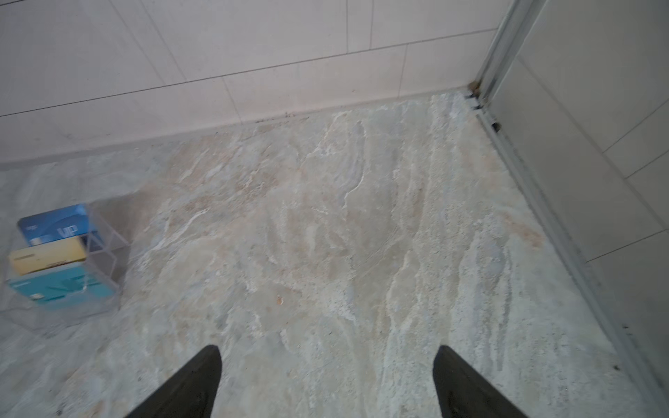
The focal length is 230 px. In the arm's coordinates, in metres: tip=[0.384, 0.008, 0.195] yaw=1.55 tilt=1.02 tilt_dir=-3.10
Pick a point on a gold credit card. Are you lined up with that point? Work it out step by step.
Gold credit card: pixel (45, 256)
Spot straight below the gripper: (339, 371)
Gap right in the image ≈ -0.354 m
Gap up in the image ≈ 0.120 m
Image right, in the arm's axes = (cos(yaw), sin(yaw)) = (cos(1.55), sin(1.55)) = (0.021, 1.000)
Image up, in the arm's axes = (-sin(yaw), cos(yaw)) = (-1.000, 0.021)
Move = gap right × image right + gap up × image up = -0.354 × (0.021, 1.000) + 0.120 × (-1.000, 0.021) = (-0.127, -0.351) m
Target = tip + move = (0.384, 0.008) + (-0.127, -0.351) = (0.257, -0.343) m
Distance to move = √((-0.127)² + (-0.351)²) = 0.373 m
Lined up (within 0.02 m)? 0.373 ≥ 0.02, so no
